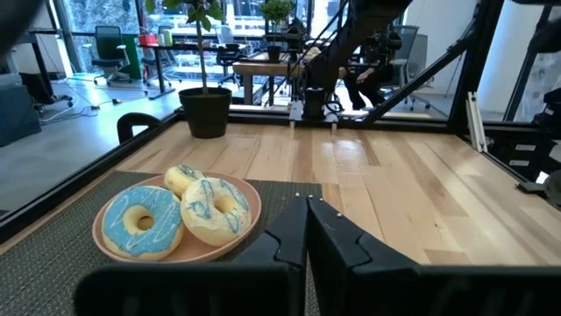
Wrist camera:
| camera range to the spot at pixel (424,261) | 31.4 cm |
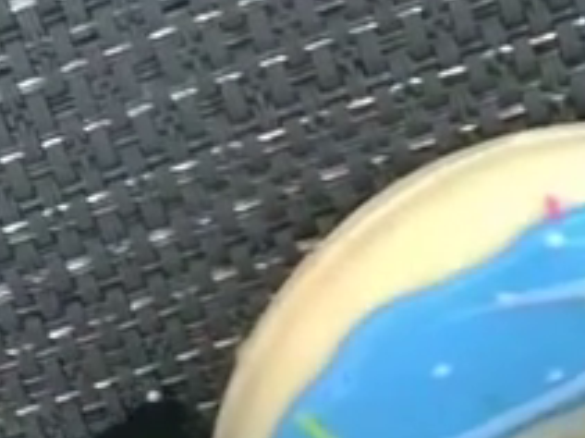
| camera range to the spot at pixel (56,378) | 10.6 cm |
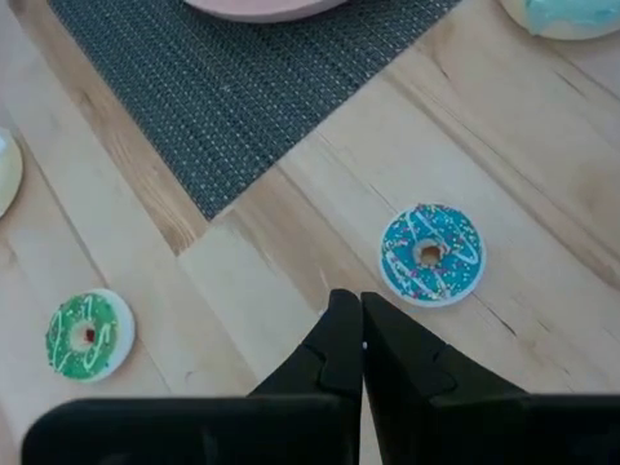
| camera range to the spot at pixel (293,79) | 25.1 cm |
